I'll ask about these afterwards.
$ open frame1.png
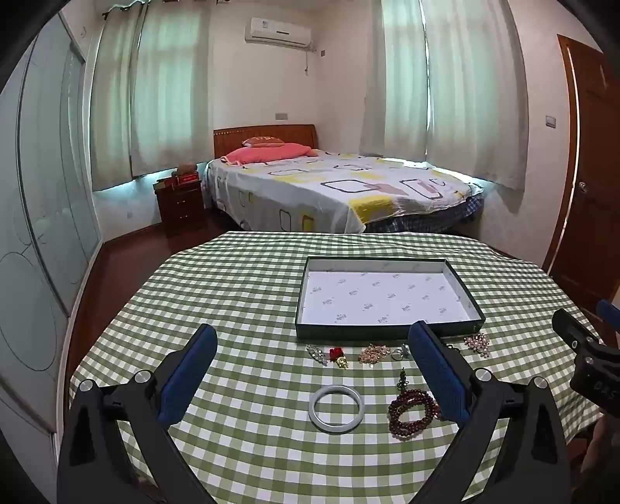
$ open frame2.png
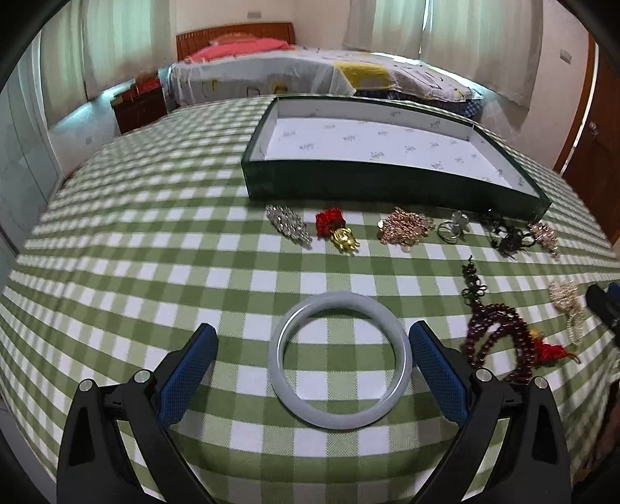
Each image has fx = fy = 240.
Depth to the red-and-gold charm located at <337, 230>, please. Estimated at 15.6 centimeters.
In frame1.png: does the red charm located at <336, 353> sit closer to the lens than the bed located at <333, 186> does yes
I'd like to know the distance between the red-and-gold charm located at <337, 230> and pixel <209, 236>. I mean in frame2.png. It comes to 9.0 centimeters.
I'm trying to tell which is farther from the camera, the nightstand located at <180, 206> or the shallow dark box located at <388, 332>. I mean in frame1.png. The nightstand is further.
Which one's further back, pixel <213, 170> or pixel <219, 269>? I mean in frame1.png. Pixel <213, 170>.
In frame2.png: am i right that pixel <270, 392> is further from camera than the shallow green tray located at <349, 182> no
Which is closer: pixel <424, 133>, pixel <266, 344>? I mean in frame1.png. Pixel <266, 344>.
